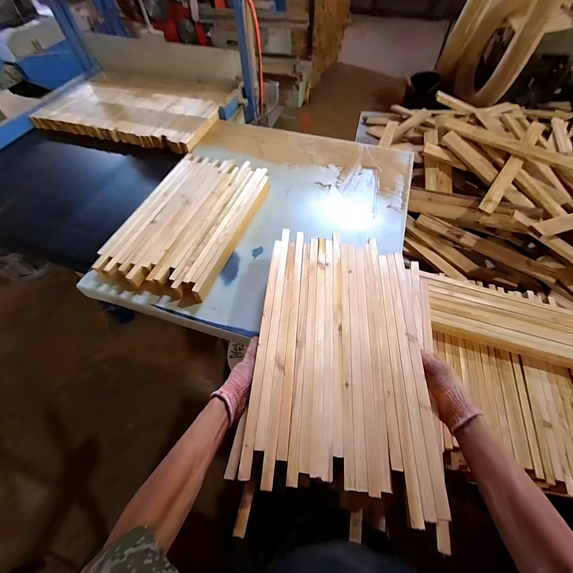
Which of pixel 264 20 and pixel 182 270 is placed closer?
pixel 182 270

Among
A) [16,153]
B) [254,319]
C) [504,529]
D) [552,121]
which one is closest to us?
[504,529]

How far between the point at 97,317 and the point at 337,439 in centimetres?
158.6

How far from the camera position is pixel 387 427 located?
447mm

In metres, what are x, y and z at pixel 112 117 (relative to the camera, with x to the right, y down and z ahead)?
(-0.771, -0.749, 1.183)

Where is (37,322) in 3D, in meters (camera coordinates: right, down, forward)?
(-1.329, 0.193, 1.422)

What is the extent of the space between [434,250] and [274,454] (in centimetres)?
93.3

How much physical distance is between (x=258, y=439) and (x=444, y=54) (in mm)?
2521

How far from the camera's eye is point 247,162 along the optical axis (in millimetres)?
924

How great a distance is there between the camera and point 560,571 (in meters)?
0.322

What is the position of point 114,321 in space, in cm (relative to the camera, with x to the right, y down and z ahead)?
(-101.2, 20.7, 157.0)

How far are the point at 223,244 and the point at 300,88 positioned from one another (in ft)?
5.389

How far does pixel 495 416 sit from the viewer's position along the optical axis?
2.107 feet

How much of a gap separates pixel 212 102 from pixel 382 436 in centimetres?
139.5

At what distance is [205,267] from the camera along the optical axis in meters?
0.700

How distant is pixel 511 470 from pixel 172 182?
3.478 feet

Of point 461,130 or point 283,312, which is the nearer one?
point 283,312

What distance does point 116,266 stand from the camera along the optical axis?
0.709 metres

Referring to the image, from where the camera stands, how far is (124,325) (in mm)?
1600

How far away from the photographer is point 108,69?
1439 millimetres

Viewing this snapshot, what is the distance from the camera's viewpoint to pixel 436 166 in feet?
3.506

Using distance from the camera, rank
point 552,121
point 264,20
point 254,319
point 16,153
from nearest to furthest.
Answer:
point 254,319, point 16,153, point 552,121, point 264,20
